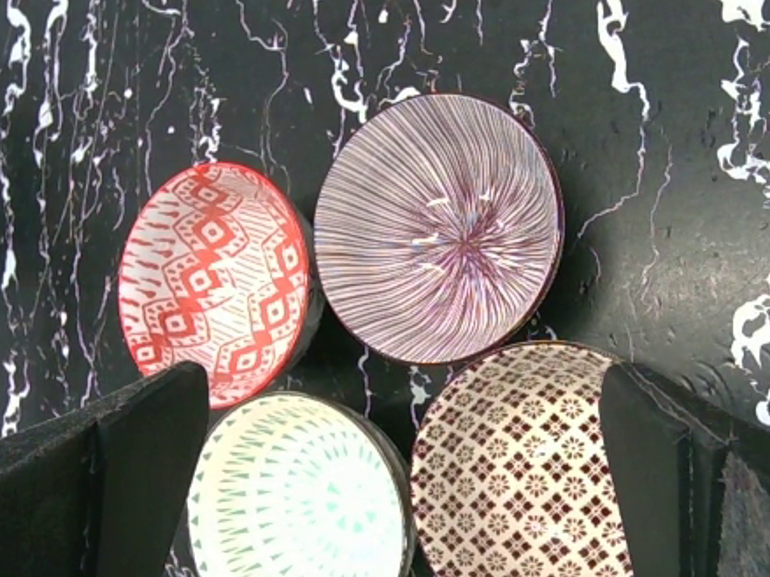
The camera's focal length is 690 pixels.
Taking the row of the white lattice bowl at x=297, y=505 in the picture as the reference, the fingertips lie above it.
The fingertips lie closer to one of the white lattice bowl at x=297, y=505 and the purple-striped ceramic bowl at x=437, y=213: the purple-striped ceramic bowl.
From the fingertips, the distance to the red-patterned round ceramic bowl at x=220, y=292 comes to 26 centimeters.
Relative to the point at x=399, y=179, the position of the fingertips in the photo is lower.
